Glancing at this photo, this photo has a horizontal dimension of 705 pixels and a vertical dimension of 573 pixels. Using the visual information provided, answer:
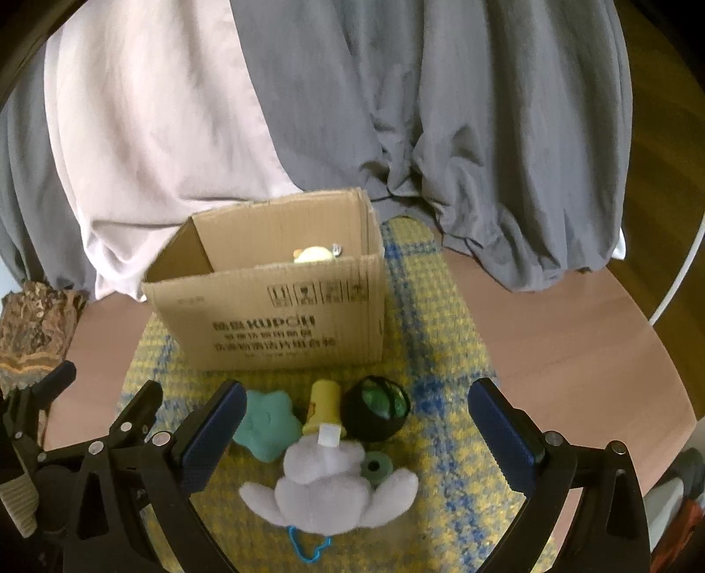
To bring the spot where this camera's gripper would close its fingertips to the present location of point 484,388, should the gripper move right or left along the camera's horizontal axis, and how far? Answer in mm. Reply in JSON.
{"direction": "right", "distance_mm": 48}

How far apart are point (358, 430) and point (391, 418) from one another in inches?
1.29

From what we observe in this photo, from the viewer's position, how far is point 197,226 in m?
0.311

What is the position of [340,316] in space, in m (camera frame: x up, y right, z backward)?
(-0.012, -0.013, -0.239)

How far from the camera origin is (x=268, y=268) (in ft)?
0.644

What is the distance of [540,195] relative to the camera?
0.307 m

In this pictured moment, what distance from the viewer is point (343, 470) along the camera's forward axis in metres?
0.186

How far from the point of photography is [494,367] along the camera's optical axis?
0.950ft

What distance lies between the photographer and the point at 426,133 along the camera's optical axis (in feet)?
1.043

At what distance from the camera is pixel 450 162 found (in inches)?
15.82

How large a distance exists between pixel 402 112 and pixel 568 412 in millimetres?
506

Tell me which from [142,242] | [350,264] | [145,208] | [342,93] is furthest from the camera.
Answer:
[142,242]

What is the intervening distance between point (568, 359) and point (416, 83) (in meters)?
0.506

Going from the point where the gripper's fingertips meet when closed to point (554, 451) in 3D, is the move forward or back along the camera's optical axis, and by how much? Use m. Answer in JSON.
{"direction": "back", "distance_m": 0.075}

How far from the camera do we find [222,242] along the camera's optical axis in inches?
13.09

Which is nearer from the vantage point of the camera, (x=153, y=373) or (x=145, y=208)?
(x=153, y=373)

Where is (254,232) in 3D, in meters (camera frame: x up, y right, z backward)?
(0.092, -0.131, -0.328)

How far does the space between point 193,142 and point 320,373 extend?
40.3cm

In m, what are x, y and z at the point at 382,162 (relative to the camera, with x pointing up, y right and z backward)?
(0.232, 0.045, -0.407)

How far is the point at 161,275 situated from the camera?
9.40 inches

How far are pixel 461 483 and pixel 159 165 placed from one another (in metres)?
0.623

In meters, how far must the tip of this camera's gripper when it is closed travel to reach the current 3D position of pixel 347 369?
0.182

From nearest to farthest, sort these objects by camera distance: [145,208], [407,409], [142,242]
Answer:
[407,409] < [145,208] < [142,242]

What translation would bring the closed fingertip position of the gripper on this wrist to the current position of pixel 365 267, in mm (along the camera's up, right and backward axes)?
(63, 7, -74)

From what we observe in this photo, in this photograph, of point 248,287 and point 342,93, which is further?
point 342,93

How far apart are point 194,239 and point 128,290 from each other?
239 mm

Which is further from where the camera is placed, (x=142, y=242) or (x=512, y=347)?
(x=142, y=242)
